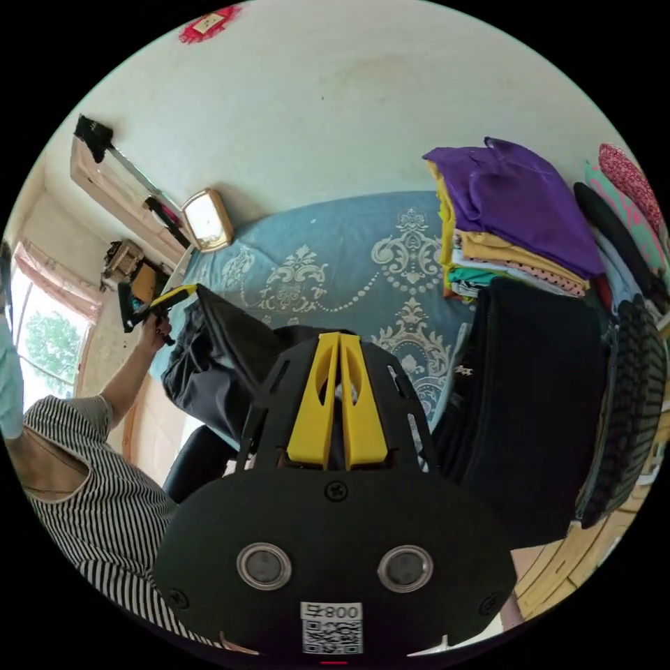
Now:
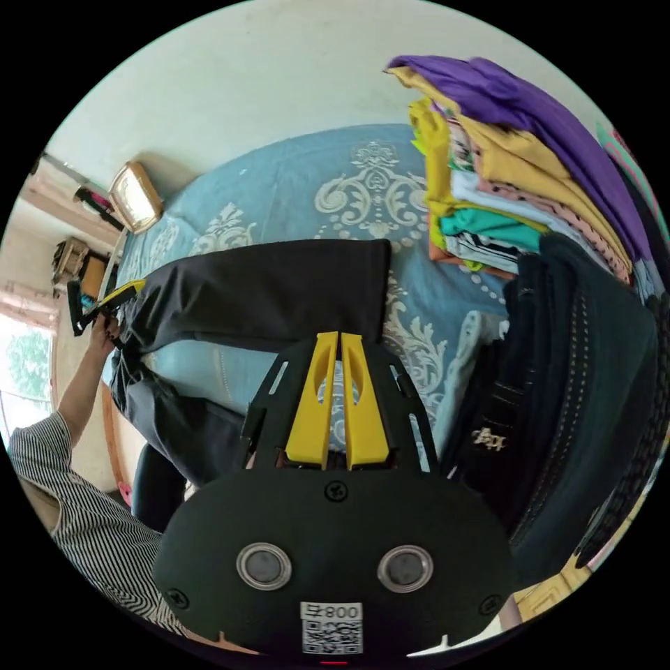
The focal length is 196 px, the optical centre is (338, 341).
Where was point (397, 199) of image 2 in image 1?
[425, 256]
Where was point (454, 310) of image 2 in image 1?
[457, 327]
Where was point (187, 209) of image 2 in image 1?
[261, 241]
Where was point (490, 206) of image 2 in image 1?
[470, 266]
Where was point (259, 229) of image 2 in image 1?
[330, 270]
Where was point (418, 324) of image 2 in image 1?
[434, 335]
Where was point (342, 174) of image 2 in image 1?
[390, 235]
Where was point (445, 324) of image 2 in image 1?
[450, 335]
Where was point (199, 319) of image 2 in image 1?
[281, 325]
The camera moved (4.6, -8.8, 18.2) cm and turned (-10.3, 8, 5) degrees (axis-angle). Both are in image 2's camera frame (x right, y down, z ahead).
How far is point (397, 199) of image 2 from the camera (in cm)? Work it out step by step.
Same point in image 1: (425, 256)
Lens distortion: too large to triangulate
Depth by eye ≈ 31.1 cm
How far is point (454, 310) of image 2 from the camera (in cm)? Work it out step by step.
Same point in image 1: (457, 327)
Lens distortion: too large to triangulate
Depth by eye ≈ 26.3 cm
